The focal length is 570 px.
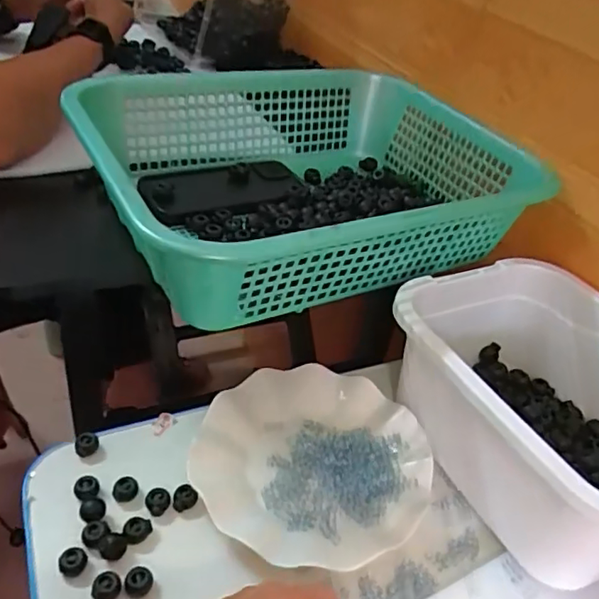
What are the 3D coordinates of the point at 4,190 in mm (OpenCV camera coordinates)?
(-284, -105, 547)

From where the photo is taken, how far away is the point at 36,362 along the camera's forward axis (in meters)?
1.441

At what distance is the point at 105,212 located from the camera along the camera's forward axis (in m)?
0.551

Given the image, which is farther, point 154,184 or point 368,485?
point 154,184

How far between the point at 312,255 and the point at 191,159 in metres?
0.272

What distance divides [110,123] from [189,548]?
0.390 meters

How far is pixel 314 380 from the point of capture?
1.698ft

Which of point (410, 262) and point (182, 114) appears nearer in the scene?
point (410, 262)

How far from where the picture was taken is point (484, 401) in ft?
1.270

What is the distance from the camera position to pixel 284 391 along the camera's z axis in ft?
1.668

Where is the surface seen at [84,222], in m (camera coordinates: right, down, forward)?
(-0.204, -0.073, 0.540)

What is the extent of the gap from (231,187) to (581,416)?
0.405 m

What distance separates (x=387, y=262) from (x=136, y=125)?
0.289m

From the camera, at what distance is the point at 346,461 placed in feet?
1.504

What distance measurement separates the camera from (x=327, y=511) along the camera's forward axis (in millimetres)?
429

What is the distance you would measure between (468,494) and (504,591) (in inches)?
2.85

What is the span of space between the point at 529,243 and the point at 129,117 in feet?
1.403

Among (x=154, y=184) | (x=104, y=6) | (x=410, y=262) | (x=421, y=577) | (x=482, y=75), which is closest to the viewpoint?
(x=421, y=577)

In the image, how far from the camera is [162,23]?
96.6 centimetres

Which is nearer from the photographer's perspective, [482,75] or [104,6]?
[482,75]

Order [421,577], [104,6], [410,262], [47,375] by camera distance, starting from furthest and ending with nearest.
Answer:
[47,375], [104,6], [410,262], [421,577]

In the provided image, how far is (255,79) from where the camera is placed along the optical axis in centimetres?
59.5

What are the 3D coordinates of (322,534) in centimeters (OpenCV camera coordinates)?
(1.7, 16.9, 40.8)
